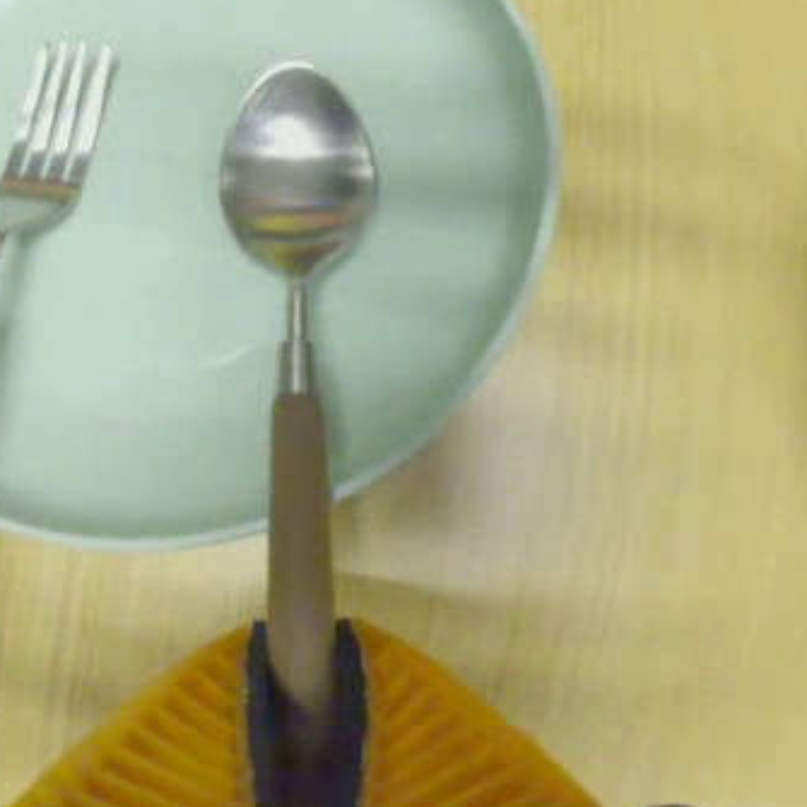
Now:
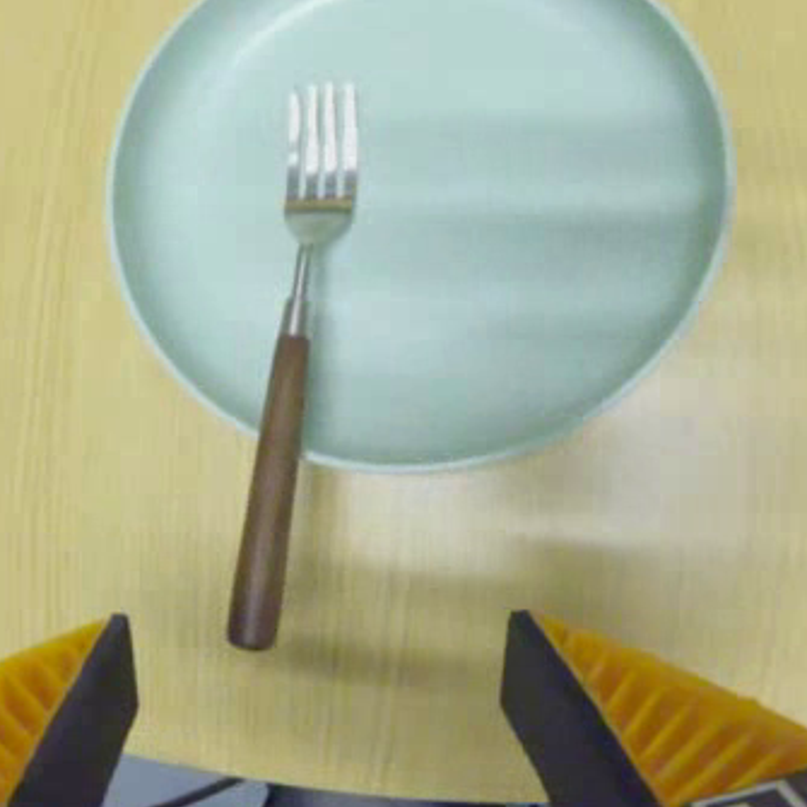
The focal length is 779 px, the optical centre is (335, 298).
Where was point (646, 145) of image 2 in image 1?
[451, 163]
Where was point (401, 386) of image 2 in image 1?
[84, 422]
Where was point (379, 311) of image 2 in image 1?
[79, 327]
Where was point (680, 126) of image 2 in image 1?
[498, 146]
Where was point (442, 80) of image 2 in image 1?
[221, 54]
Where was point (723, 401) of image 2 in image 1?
[492, 498]
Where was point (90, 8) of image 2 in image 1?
out of view
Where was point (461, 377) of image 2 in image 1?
[155, 424]
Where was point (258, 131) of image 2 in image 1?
out of view
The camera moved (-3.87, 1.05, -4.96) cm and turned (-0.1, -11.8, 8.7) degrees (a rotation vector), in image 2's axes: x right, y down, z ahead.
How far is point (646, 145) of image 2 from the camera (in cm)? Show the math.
In image 1: (451, 163)
Lens distortion: too large to triangulate
Depth: about 24.1 cm
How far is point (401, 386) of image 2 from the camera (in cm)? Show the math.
In image 1: (84, 422)
Lens distortion: too large to triangulate
Depth: about 24.1 cm
